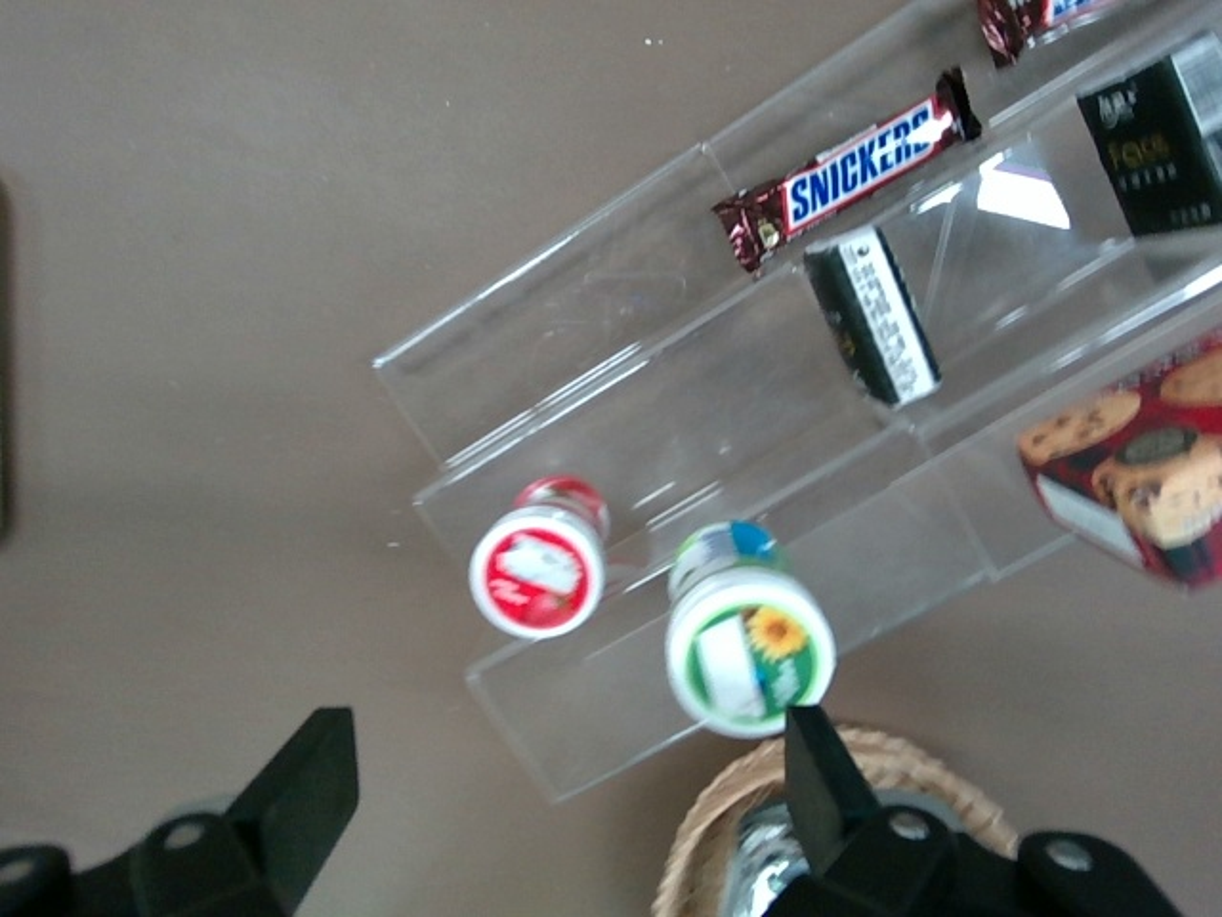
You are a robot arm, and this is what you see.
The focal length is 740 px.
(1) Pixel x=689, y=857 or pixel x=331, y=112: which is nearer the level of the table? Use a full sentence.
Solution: The one that's lower is pixel x=331, y=112.
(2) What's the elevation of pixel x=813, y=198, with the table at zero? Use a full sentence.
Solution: Measured up from the table, pixel x=813, y=198 is at 4.9 centimeters.
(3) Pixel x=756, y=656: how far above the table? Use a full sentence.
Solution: Pixel x=756, y=656 is 23.5 centimeters above the table.
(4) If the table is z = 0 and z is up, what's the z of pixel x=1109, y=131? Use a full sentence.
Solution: Relative to the table, the height of pixel x=1109, y=131 is 10.8 centimeters.
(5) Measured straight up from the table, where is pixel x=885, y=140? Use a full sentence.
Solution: Measured up from the table, pixel x=885, y=140 is at 5.1 centimeters.
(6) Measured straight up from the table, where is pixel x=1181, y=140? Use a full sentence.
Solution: Pixel x=1181, y=140 is 14.1 centimeters above the table.
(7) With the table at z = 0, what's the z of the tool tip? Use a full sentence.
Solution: To bring its tips level with the table, the hand must descend 32.2 centimeters.
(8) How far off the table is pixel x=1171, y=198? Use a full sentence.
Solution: Pixel x=1171, y=198 is 12.6 centimeters above the table.
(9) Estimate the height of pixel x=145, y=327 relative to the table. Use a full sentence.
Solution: Measured up from the table, pixel x=145, y=327 is at 0.0 centimeters.
